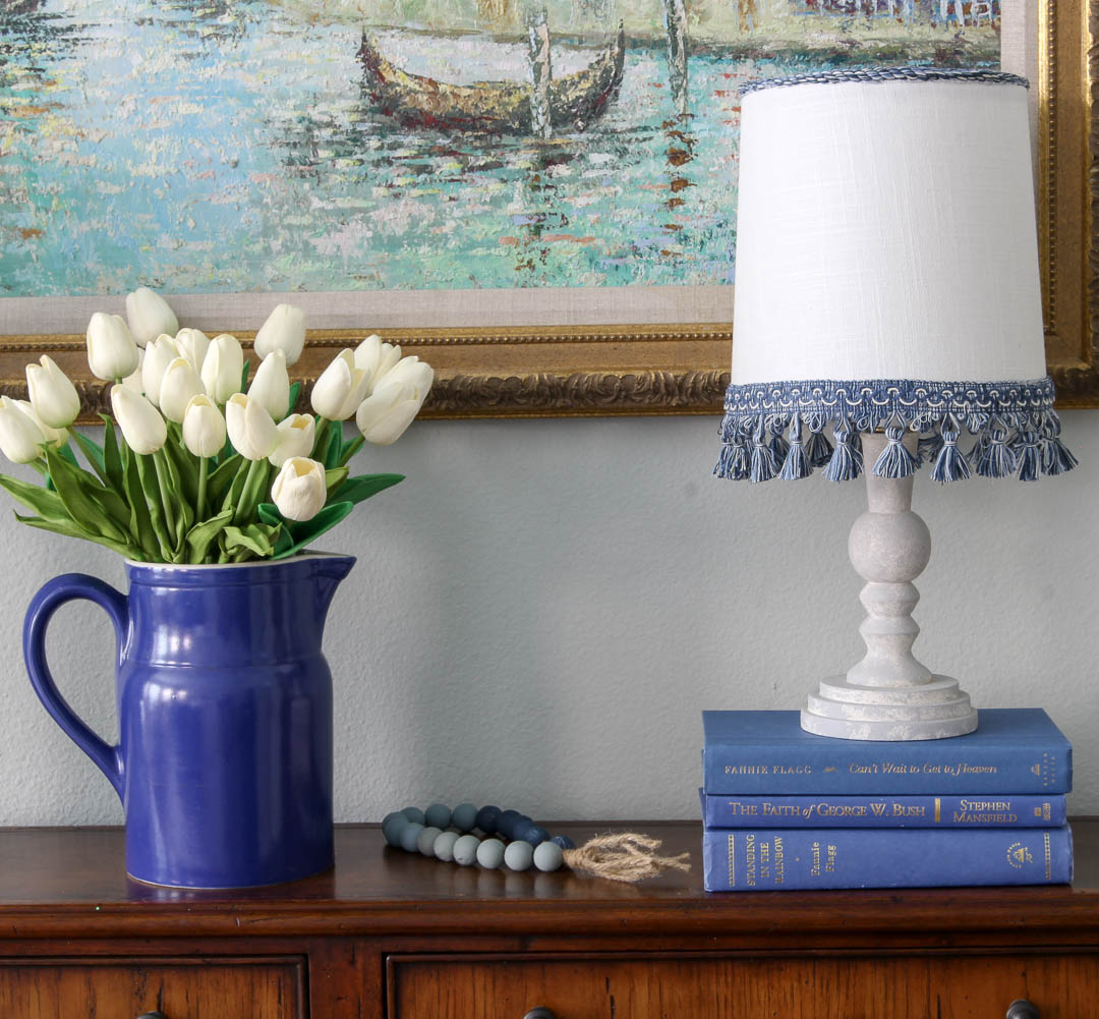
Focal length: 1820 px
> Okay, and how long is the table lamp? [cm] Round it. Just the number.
42
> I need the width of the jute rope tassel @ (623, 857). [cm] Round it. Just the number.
3
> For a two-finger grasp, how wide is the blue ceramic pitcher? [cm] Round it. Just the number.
21
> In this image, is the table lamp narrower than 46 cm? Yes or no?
yes
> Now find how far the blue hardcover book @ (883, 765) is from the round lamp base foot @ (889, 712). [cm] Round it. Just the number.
4
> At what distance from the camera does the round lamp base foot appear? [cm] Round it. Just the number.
120
